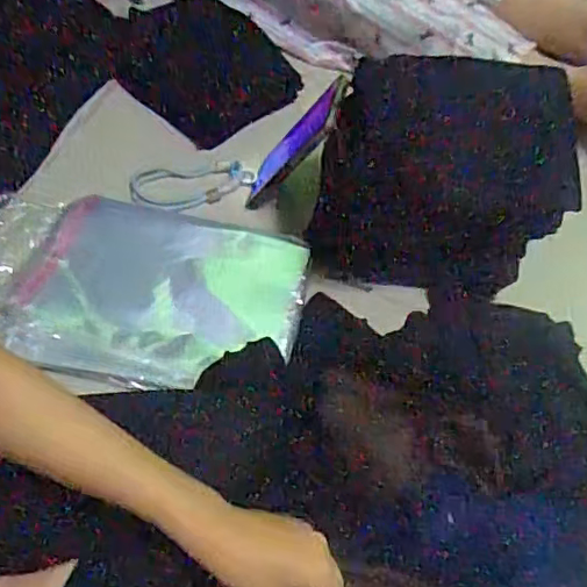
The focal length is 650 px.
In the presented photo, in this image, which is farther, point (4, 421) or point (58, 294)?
point (58, 294)

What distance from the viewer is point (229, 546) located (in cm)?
40.6

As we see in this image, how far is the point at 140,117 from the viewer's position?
2.723 feet

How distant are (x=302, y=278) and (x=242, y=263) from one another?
2.75 inches

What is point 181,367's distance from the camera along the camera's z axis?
63.0 centimetres

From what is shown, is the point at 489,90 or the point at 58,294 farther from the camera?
the point at 58,294

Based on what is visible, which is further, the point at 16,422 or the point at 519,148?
the point at 519,148

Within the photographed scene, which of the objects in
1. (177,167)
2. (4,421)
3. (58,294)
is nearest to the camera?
(4,421)

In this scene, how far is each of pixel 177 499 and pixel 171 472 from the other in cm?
1.7

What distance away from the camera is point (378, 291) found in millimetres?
718

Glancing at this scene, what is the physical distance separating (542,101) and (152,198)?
1.399 ft

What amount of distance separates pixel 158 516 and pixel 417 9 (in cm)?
71.8

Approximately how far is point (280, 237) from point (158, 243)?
0.448ft

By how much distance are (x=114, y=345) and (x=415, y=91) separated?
373 millimetres

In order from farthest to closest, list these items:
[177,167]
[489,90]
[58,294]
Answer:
[177,167]
[58,294]
[489,90]

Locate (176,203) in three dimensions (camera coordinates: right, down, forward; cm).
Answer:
(-13.7, -10.4, 76.4)

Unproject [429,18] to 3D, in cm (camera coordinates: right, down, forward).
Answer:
(17.3, -35.2, 86.5)

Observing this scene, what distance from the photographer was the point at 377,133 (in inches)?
25.99

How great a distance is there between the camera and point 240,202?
76.8cm

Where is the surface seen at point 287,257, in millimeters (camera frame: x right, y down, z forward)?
(-7, -39, 724)

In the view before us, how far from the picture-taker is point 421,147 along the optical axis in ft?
2.150

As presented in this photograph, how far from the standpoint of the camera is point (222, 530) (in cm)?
40.8

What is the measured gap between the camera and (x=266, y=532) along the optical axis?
416mm
